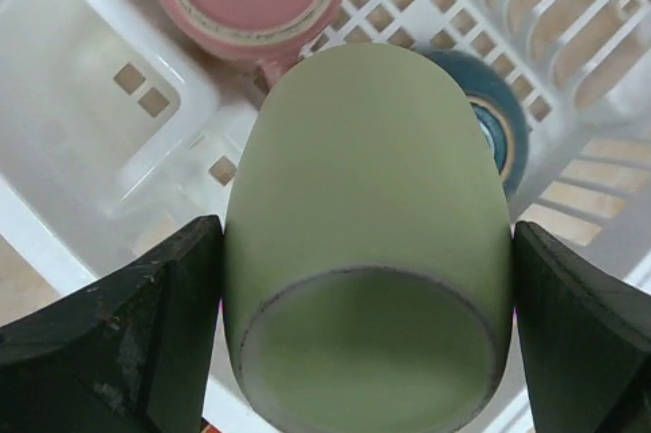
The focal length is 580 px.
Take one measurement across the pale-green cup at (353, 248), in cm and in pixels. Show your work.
Real span ≈ 6.4 cm
Opposite edges: (226, 248), (510, 248)
Span in the image = 510 − 226 = 284 px
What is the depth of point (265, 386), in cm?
12.0
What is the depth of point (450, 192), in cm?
12.6
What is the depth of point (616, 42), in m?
0.404
